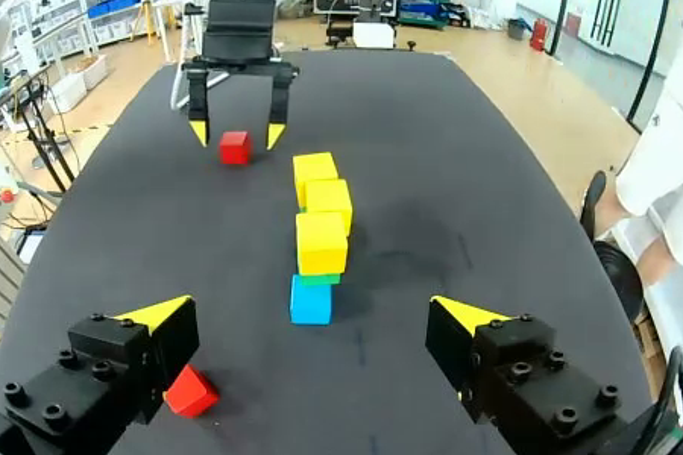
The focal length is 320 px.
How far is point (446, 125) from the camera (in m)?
0.45
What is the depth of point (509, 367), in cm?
5.7
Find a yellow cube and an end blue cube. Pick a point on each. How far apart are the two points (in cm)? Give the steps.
Yellow cube: pixel (322, 241), depth ≈ 19.3 cm
End blue cube: pixel (308, 299), depth ≈ 22.9 cm
Difference across the image ≈ 5.1 cm
Depth difference = 22.9 − 19.3 = 3.6 cm
Distance = √(difference across the image² + depth difference²) = √(5.1² + 3.6²) = 6.2 cm
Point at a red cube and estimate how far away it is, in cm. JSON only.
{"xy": [190, 396], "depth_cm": 16.7}
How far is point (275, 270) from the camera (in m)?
0.28
